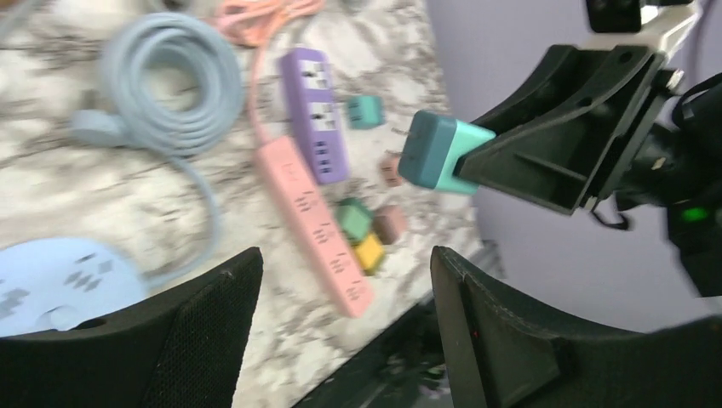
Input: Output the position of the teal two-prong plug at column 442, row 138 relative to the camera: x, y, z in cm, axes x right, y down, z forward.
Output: 4.2, -3.8, 19.9
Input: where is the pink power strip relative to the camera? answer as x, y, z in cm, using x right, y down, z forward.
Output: -8.8, -4.9, 38.5
